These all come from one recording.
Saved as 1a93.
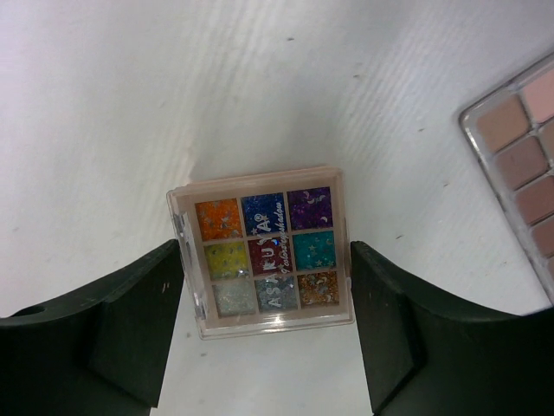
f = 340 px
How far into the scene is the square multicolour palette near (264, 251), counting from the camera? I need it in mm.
146 mm
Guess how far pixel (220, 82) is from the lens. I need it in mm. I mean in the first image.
137 mm
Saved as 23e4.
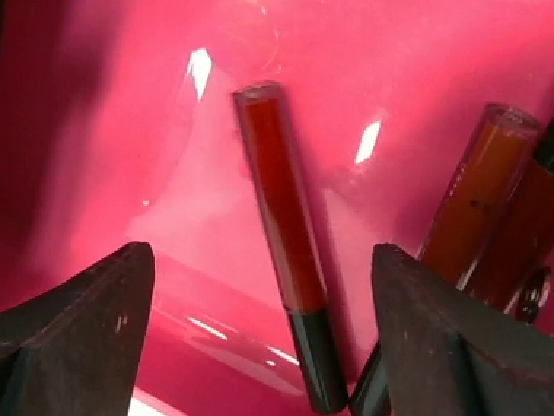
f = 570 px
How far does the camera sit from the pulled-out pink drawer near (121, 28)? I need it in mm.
173 mm
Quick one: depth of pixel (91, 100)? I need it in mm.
187 mm
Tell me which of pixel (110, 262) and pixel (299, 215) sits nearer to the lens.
pixel (110, 262)
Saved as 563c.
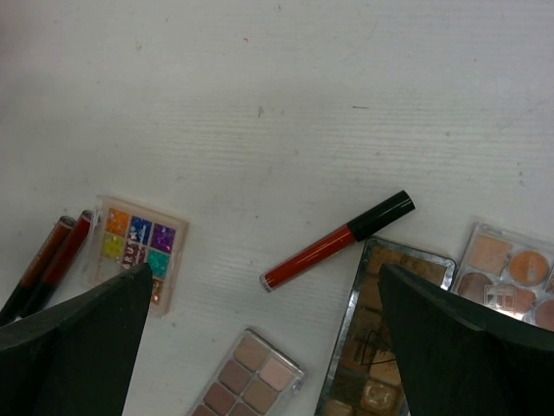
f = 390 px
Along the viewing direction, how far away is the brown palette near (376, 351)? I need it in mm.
232 mm
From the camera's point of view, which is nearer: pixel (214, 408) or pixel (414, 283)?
pixel (414, 283)
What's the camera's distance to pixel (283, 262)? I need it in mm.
245 mm
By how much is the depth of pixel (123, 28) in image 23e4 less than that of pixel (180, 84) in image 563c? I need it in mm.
90 mm
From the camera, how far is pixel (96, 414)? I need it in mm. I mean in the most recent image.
100 mm
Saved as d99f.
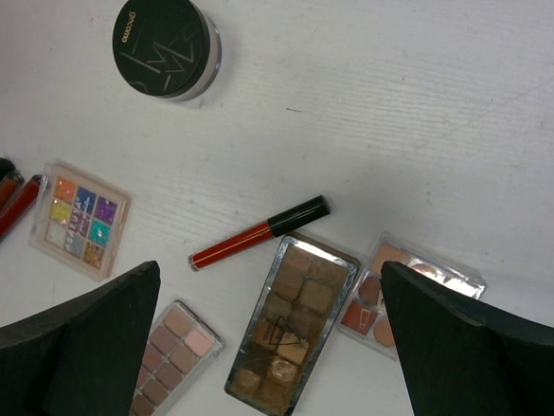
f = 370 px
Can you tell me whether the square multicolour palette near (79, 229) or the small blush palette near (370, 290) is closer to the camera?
the small blush palette
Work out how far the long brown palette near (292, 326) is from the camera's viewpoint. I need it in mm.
249 mm
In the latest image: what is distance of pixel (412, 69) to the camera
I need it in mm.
214 mm
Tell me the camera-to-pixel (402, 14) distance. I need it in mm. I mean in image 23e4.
144 mm
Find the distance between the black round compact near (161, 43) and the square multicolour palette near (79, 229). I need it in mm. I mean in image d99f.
156 mm
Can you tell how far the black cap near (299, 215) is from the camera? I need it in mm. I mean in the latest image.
231 mm
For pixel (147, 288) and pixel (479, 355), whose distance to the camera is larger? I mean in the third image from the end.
pixel (147, 288)
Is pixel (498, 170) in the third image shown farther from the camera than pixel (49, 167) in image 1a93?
yep
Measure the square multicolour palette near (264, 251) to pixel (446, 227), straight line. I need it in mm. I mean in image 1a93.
88 mm
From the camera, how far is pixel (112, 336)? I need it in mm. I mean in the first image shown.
85 mm
